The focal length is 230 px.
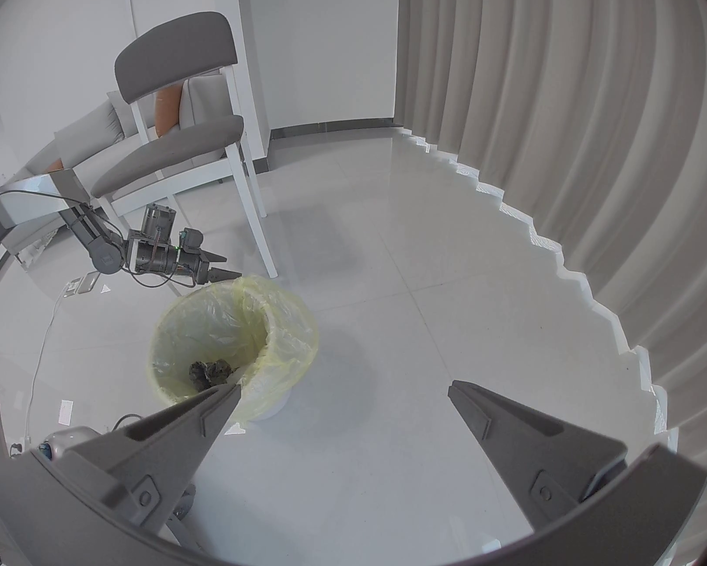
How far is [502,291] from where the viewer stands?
66.6 centimetres

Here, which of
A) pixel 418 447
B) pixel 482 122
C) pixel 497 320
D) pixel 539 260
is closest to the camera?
pixel 418 447

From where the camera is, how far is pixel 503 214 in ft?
3.141

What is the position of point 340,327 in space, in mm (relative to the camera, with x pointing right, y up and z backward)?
(-34, -119, -599)

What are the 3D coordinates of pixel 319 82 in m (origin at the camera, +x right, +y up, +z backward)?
(-0.255, 1.614, -1.442)

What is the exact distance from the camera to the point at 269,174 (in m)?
1.238

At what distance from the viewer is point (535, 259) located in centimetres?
76.1

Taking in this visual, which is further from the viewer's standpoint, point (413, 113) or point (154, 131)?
point (413, 113)

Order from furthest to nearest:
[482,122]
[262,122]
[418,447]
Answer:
[262,122], [482,122], [418,447]

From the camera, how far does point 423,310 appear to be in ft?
2.068

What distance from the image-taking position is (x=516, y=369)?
505mm

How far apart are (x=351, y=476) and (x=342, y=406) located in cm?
15.0

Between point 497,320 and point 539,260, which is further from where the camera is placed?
point 539,260

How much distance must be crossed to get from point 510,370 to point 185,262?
809 millimetres

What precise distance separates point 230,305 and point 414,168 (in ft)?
4.201

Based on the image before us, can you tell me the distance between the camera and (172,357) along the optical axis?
0.314 metres

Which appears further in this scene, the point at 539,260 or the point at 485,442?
the point at 539,260

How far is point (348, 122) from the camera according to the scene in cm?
176.2

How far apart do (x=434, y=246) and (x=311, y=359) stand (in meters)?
0.627

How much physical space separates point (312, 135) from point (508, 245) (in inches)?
69.54

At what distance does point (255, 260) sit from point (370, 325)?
470 millimetres

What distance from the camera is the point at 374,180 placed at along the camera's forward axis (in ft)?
3.737

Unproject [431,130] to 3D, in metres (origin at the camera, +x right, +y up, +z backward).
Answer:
(0.581, 1.099, -1.408)
